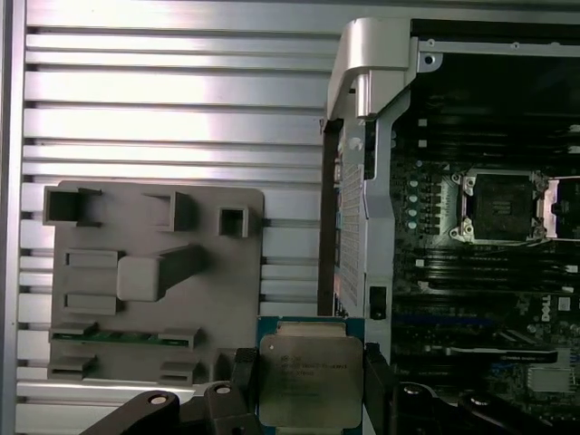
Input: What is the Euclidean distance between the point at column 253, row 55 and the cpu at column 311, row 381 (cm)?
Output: 34 centimetres
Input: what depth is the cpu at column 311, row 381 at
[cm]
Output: 15 centimetres
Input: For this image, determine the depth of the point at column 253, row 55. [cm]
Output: 38 centimetres
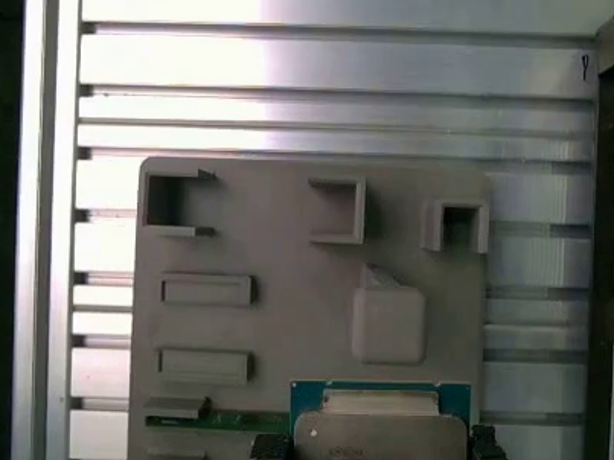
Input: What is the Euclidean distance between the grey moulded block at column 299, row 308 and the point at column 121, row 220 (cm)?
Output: 13 centimetres
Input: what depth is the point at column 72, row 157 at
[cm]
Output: 39 centimetres
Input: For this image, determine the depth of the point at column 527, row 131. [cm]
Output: 37 centimetres
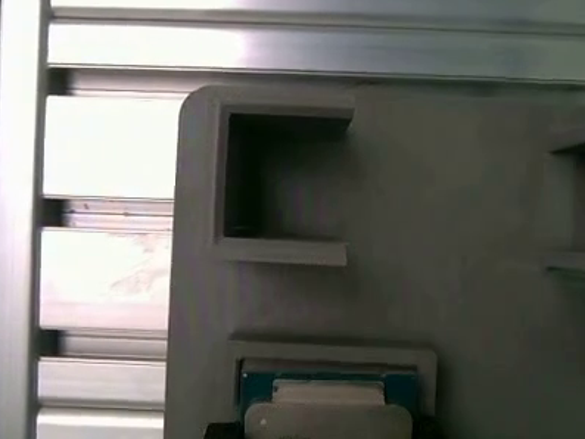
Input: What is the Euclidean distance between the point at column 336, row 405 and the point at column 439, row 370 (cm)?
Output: 4 centimetres
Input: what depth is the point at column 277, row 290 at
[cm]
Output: 17 centimetres
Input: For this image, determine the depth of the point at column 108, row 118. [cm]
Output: 18 centimetres
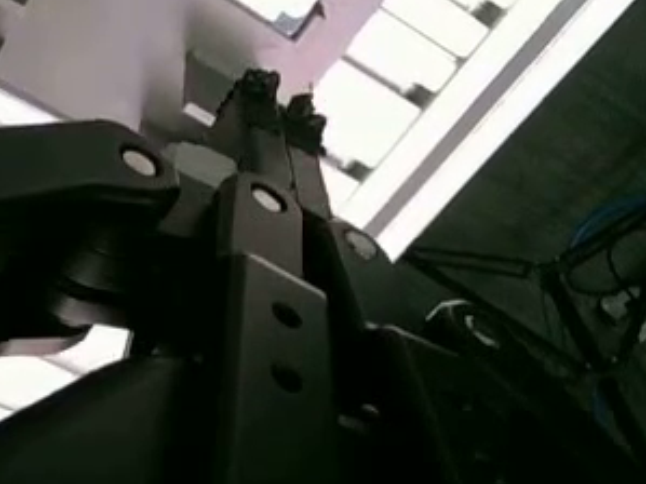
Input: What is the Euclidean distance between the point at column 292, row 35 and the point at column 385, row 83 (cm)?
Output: 5 centimetres
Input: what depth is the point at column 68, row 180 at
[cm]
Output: 10 centimetres
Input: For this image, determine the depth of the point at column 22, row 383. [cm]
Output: 40 centimetres
